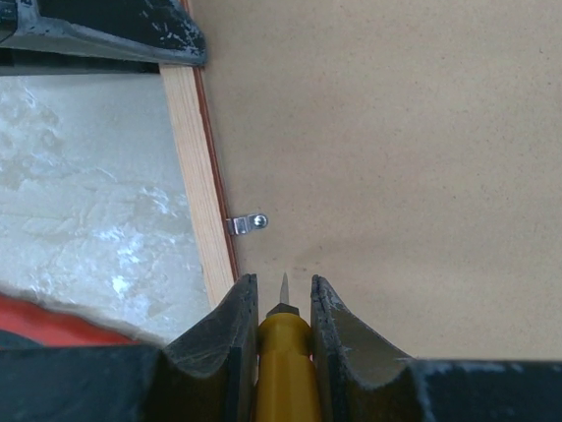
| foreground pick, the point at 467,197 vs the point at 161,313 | point at 467,197 |
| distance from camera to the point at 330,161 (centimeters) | 19.6 |
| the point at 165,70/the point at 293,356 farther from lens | point at 165,70 |
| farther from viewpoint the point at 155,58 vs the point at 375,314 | point at 375,314 |
